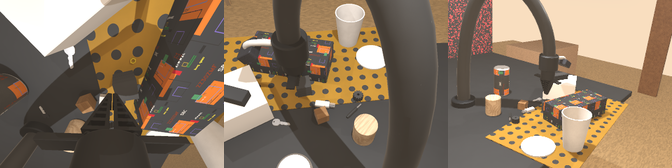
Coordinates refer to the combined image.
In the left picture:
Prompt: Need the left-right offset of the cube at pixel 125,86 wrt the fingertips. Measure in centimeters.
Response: right 2.2

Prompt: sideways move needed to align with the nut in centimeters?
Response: right 3.8

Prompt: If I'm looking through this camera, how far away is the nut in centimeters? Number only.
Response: 16.2

